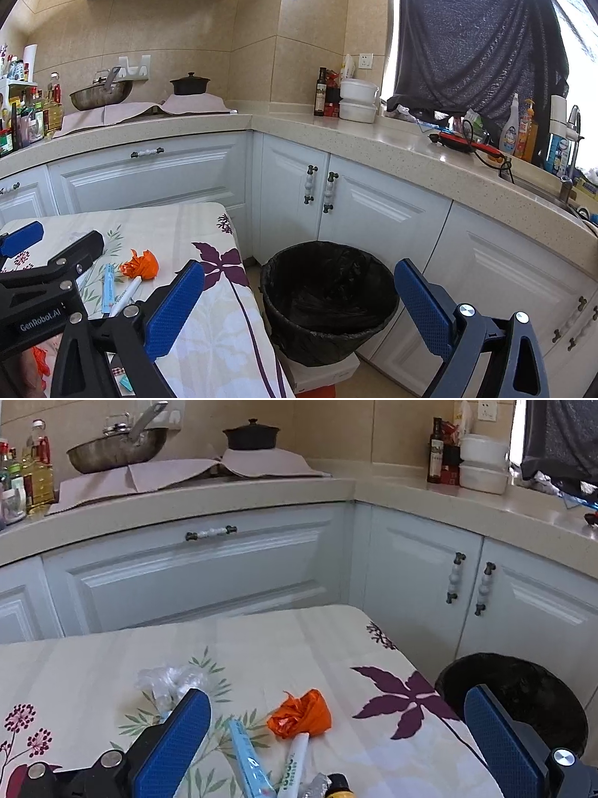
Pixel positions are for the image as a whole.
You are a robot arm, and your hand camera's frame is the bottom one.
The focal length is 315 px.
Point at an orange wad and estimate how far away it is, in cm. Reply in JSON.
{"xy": [301, 713], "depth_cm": 26.6}
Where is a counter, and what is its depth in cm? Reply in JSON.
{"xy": [75, 524], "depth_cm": 42.7}
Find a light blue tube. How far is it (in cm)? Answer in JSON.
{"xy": [250, 764], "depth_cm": 22.7}
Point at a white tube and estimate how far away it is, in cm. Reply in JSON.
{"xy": [291, 778], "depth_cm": 21.5}
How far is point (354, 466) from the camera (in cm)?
95.5
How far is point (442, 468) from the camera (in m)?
0.960
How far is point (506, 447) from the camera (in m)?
0.848
